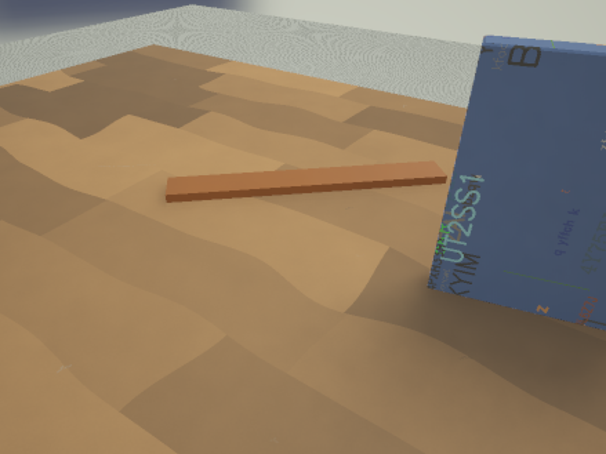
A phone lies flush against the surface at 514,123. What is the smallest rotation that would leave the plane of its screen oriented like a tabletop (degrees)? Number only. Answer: 90
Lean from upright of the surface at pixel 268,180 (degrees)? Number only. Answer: 90
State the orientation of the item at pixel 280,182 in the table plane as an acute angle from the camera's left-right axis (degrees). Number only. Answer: 10
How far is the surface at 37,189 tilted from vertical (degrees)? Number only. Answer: 90
